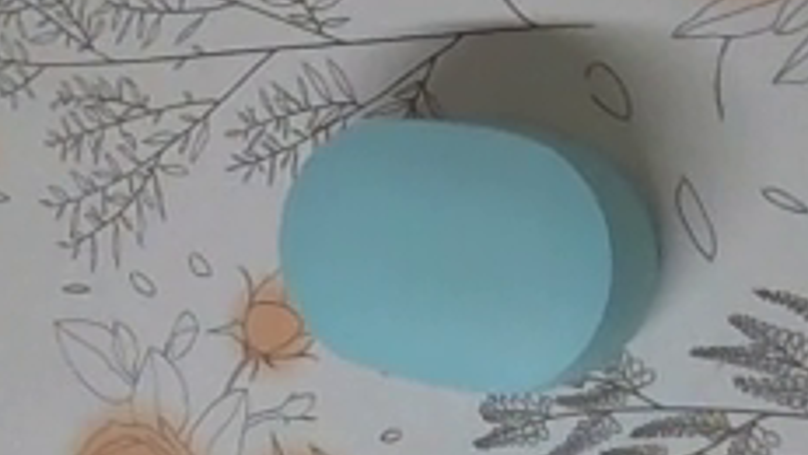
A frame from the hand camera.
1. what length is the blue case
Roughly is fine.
Judging from the image, the blue case is about 6 centimetres long.
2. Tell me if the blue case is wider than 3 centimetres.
yes
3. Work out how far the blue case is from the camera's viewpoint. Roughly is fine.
The blue case sits 20 centimetres from the camera.
